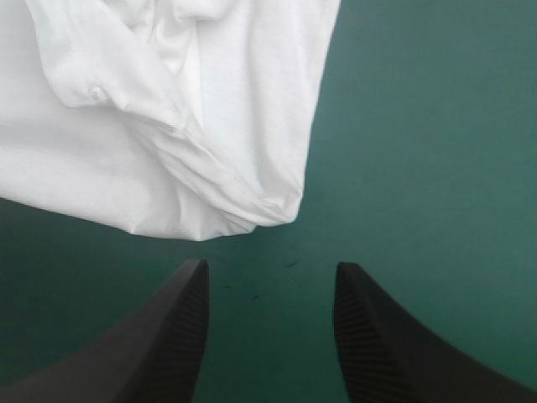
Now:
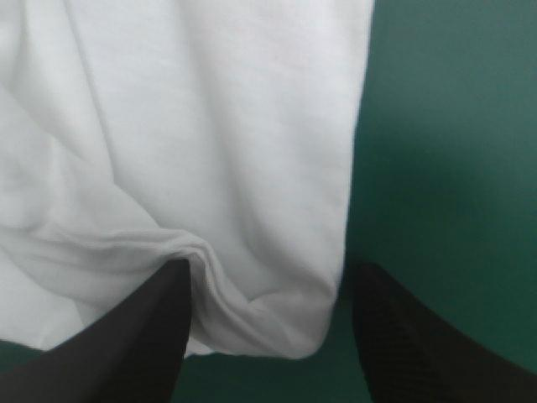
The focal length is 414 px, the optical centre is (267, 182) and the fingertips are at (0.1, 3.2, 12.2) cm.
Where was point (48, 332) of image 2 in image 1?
[140, 221]
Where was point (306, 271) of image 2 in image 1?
[286, 182]
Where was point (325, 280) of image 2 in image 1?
[296, 188]
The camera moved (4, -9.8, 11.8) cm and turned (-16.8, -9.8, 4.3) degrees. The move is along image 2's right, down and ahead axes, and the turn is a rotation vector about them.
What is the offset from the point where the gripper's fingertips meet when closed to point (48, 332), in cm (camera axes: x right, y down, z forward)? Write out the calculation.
Match in image 1: (140, 221)
Lens distortion: small
Without the rotation = (140, 221) rotated by (16.8, 9.8, -4.3) degrees = (212, 106)
Disparity in y = 106 - 332 = -226 px
Pixels from centre = 106 - 182 = -76 px
Depth = (focal length * move down - pixels from centre * move ahead) / disparity = (414 * (-9.8) - (-76) * 11.8) / (-226) = (-4057.2 - (-896.8)) / (-226) = -3160.4 / (-226) = 14.0 cm
Right of the camera = (x - centre x) * depth / focal length = (48 - 267) * 14.0 / 414 = -7.4 cm
Down from the camera = (y - centre y) * depth / focal length = (332 - 182) * 14.0 / 414 = 5.1 cm
From the fingertips = (right, down, depth) - fingertips = (-7.4, 5.1, 14.0) - (0.1, 3.2, 12.2) = (-7.5, 1.9, 1.8) cm
Is that point where the fingertips would close? no
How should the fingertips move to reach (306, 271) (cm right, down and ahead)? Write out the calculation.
Match in image 1: (286, 182)
Lens distortion: small
Without the rotation = (286, 182) rotated by (16.8, 9.8, -4.3) degrees = (356, 51)
Disparity in y = 51 - 271 = -220 px
Pixels from centre = 51 - 182 = -131 px
Depth = (focal length * move down - pixels from centre * move ahead) / disparity = (414 * (-9.8) - (-131) * 11.8) / (-220) = (-4057.2 - (-1545.8)) / (-220) = -2511.4 / (-220) = 11.4 cm
Right of the camera = (x - centre x) * depth / focal length = (306 - 267) * 11.4 / 414 = 1.1 cm
Down from the camera = (y - centre y) * depth / focal length = (271 - 182) * 11.4 / 414 = 2.5 cm
From the fingertips = (right, down, depth) - fingertips = (1.1, 2.5, 11.4) - (0.1, 3.2, 12.2) = (1.0, -0.7, -0.8) cm
Is that point where the fingertips would close? maybe
